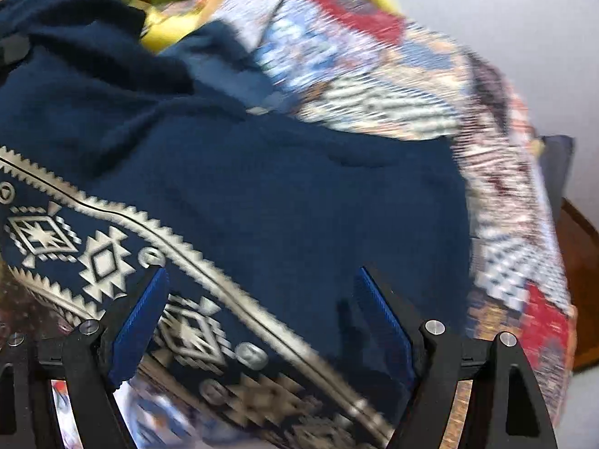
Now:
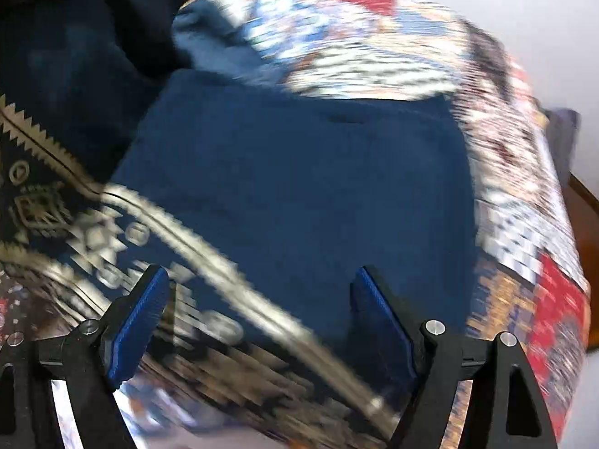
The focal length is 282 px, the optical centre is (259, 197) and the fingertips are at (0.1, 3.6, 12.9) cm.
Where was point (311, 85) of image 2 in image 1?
[319, 118]
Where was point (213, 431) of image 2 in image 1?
[230, 444]
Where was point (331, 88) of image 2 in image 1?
[339, 122]
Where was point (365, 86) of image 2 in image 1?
[371, 122]
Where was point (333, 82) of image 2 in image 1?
[340, 116]
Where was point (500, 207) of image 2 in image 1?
[492, 243]
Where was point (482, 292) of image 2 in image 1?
[471, 320]
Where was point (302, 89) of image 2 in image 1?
[311, 122]
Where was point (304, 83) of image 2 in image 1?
[313, 115]
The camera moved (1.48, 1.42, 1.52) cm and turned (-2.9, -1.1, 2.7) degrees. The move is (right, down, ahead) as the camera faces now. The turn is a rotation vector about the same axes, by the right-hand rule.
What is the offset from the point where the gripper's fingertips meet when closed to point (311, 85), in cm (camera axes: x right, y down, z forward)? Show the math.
Match in image 1: (319, 118)
Lens distortion: too large to triangulate
Depth ≈ 30.3 cm
Right of the camera ≈ 6.0 cm
Down from the camera ≈ -12.9 cm
From the fingertips = (right, down, depth) − fingertips = (6.0, -12.9, 30.3) − (0.1, 3.6, 12.9) = (5.9, -16.5, 17.4) cm
Between the fingers? no
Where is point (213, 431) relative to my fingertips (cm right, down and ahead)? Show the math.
Match in image 1: (230, 444)
Lens distortion: too large to triangulate
Depth ≈ 11.2 cm
Right of the camera ≈ -2.5 cm
Down from the camera ≈ 12.7 cm
From the fingertips = (right, down, depth) − fingertips = (-2.5, 12.7, 11.2) − (0.1, 3.6, 12.9) = (-2.6, 9.1, -1.7) cm
Between the fingers? no
